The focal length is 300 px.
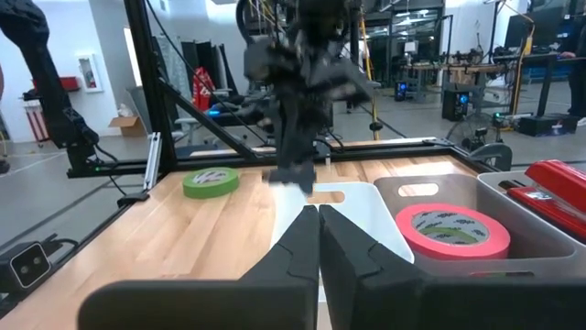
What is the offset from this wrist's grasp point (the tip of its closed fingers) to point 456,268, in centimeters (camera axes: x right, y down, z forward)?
(13.2, 6.8, 14.5)

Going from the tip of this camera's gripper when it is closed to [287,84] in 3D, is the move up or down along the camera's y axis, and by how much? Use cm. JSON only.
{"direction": "up", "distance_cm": 11.4}

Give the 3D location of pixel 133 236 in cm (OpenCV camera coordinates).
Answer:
(-25.8, 11.2, 48.1)

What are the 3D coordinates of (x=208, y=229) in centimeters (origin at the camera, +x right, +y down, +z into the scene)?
(-13.6, 10.2, 48.7)

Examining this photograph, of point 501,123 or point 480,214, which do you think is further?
point 501,123

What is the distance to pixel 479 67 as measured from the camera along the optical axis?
3632 millimetres

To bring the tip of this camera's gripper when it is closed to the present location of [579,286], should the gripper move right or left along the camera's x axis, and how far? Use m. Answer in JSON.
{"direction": "right", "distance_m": 0.024}

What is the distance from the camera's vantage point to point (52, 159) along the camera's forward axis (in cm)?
408.9

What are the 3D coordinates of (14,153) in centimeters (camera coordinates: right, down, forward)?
(-402.9, -20.1, 427.5)

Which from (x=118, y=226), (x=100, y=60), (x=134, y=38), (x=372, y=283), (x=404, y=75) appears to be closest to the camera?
(x=372, y=283)

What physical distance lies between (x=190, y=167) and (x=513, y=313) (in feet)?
2.63

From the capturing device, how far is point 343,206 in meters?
0.42

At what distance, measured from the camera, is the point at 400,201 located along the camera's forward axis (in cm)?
43.2

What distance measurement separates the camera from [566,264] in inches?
9.66

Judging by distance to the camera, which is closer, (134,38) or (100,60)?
(134,38)

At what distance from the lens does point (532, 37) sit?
3.48m

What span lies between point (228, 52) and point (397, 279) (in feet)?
16.05

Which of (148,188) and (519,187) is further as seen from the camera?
(148,188)

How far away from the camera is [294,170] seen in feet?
1.14

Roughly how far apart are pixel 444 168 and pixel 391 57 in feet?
15.58

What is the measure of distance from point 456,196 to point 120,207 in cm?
60.4

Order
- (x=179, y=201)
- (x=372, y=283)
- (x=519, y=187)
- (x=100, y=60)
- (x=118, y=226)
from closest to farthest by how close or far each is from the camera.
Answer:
(x=372, y=283) < (x=519, y=187) < (x=118, y=226) < (x=179, y=201) < (x=100, y=60)

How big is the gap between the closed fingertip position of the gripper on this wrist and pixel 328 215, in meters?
0.02

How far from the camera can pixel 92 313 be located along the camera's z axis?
0.116ft

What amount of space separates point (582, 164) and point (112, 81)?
226.15 inches

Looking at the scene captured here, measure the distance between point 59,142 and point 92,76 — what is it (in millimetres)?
4405

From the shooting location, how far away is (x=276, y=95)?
360mm
